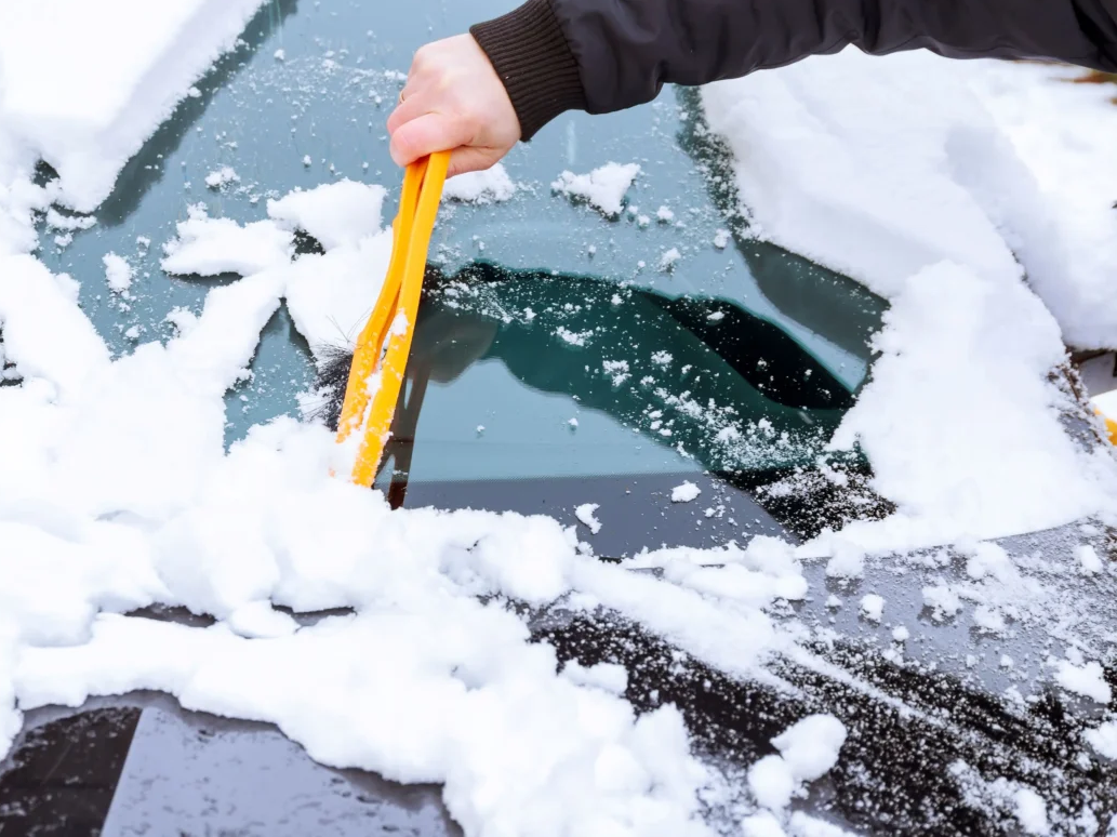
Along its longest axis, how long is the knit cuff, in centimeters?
9.1
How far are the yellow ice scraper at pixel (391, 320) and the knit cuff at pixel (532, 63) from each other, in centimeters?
23.7
